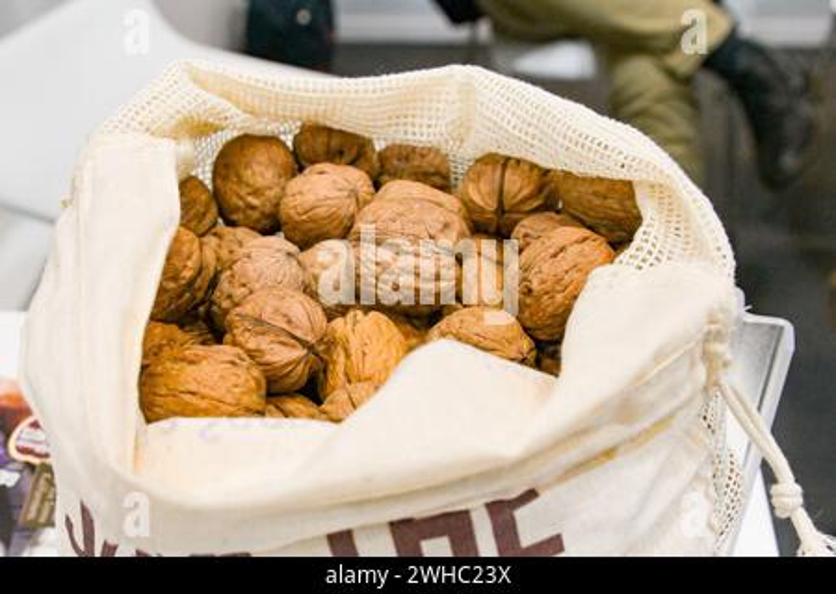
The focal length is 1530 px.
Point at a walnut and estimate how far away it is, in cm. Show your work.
Pixel: (409, 247)
Opposite edges: (404, 312), (415, 182)
Apparent size = sqrt((415 - 404)^2 + (312 - 182)^2) = 130 px
Real size ≈ 4.4 cm
Distance from the camera = focal length * real size / apparent size = 1530 * 4.4 / 130 = 51.8 cm
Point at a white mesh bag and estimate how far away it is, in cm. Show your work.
Pixel: (439, 398)
Opposite edges: (32, 320), (745, 403)
Apparent size = sqrt((745 - 32)^2 + (403 - 320)^2) = 718 px
Real size ≈ 21.3 cm
Distance from the camera = focal length * real size / apparent size = 1530 * 21.3 / 718 = 45.4 cm
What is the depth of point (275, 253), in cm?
52.6
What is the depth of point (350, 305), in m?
0.527
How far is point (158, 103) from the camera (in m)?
0.544
